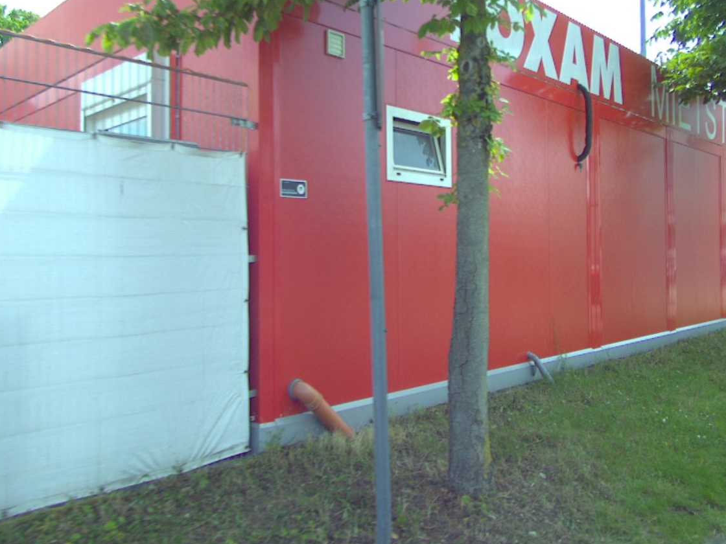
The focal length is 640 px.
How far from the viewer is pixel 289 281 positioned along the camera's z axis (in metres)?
4.10

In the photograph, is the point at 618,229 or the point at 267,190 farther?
the point at 618,229

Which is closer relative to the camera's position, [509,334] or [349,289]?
[349,289]

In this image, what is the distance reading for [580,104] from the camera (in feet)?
24.0

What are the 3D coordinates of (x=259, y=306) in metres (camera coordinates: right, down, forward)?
(-0.65, 0.20, 3.95)

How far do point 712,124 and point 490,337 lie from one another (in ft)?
22.4

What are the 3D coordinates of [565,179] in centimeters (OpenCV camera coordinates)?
(206, -94, 703)

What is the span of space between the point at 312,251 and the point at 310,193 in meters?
0.41

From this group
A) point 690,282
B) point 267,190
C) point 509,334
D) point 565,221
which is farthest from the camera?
point 690,282

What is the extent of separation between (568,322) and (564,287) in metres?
0.36

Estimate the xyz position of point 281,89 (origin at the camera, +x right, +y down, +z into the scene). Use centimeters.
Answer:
(-52, -112, 403)

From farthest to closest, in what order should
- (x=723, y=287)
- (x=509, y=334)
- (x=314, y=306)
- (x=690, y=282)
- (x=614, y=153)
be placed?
(x=723, y=287) > (x=690, y=282) > (x=614, y=153) > (x=509, y=334) > (x=314, y=306)

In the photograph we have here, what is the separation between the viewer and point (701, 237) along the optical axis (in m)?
10.3

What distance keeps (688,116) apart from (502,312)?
5.65 meters

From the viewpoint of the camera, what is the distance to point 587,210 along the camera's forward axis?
740cm

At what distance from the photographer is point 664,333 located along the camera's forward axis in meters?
9.00

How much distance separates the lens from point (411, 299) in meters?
5.11

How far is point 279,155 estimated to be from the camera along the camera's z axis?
402 cm

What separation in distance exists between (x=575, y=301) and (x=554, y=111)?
6.30 feet

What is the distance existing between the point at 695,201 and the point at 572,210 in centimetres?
388

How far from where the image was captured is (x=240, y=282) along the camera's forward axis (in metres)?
3.82

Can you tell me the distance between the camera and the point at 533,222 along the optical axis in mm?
6516

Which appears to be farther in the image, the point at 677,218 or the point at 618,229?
the point at 677,218
